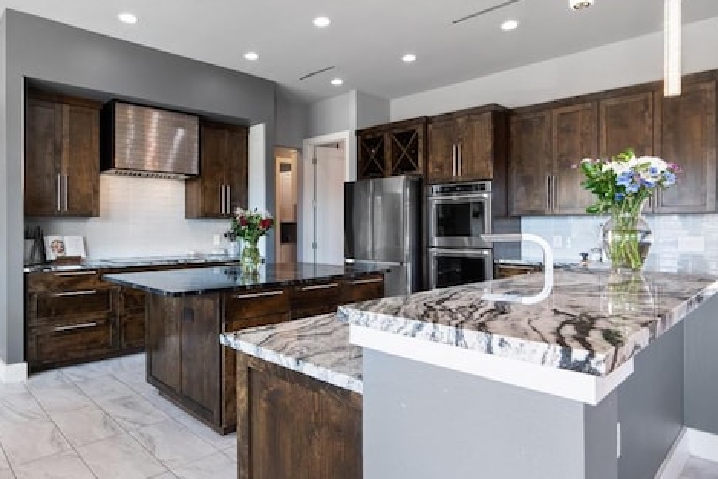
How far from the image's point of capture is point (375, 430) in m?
0.99

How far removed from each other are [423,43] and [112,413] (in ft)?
12.8

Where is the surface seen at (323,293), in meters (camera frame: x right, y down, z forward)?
(-0.26, 0.37, 3.29)

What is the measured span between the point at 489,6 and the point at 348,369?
3.35m

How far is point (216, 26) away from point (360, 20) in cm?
122

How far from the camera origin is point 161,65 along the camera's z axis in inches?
166

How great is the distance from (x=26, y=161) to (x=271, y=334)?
11.7 feet

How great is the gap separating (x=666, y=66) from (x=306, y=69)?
3392 mm

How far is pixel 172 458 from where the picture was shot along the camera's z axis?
240cm

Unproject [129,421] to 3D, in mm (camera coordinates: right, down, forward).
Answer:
(-1439, 1133, 2798)

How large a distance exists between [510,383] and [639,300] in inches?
25.0

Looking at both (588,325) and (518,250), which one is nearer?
(588,325)

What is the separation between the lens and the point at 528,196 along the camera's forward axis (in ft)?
15.4

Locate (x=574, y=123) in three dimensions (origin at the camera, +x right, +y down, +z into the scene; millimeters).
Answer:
(1965, -1088, 4410)

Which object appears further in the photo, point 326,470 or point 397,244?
point 397,244

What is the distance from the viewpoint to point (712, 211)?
12.8ft

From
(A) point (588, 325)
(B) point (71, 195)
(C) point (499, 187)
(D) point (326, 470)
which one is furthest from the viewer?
(C) point (499, 187)

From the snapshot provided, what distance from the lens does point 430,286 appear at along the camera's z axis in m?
5.12

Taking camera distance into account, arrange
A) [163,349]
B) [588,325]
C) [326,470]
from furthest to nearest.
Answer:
[163,349], [326,470], [588,325]

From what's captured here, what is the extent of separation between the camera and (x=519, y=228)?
5.02m

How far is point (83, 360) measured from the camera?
384 centimetres

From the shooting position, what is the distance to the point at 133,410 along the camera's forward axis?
295 cm

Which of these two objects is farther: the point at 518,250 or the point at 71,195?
the point at 518,250
